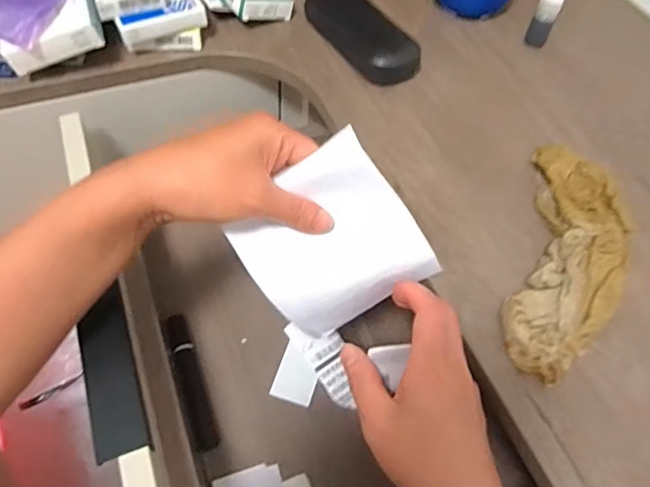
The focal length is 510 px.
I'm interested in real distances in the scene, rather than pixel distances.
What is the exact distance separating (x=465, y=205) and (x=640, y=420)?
185 millimetres

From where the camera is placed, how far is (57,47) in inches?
17.32

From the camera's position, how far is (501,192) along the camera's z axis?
0.419 meters

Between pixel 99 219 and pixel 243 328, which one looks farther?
pixel 243 328

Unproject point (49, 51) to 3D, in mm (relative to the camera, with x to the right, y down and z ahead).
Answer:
(-240, -167, 440)

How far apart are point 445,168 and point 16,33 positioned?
0.376 metres

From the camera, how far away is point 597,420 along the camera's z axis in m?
0.319

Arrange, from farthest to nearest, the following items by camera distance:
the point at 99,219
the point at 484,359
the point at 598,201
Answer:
the point at 598,201, the point at 484,359, the point at 99,219

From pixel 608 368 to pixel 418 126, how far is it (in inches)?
9.67

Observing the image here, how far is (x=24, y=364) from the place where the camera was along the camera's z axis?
302 millimetres

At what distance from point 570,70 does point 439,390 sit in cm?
38.8

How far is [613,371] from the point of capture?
34.0 centimetres

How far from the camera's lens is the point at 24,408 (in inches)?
27.12

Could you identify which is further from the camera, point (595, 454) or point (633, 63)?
point (633, 63)

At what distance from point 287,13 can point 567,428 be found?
1.511 ft

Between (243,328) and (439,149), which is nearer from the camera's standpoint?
(439,149)

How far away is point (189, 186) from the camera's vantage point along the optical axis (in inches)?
11.22

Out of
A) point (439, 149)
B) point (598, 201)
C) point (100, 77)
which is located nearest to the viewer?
point (598, 201)

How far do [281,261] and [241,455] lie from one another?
0.206 meters

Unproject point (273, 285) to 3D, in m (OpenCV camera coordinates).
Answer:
(-0.034, 0.028, 0.340)

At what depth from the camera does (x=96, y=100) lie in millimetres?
494

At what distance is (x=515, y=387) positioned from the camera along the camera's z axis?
33.1 centimetres

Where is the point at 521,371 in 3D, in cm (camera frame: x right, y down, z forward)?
(12.7, 8.3, 33.4)
